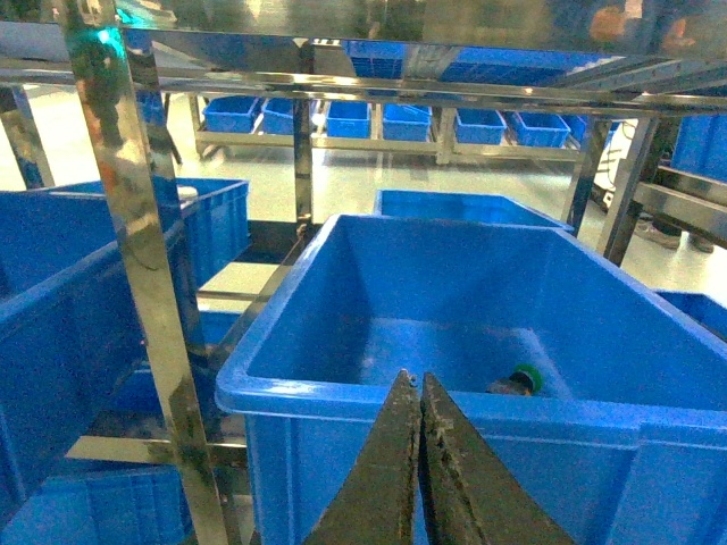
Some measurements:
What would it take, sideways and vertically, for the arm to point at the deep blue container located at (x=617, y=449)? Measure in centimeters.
Right by 13.0cm; down by 14.1cm.

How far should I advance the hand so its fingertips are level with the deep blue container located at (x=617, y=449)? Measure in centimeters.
10.2cm.

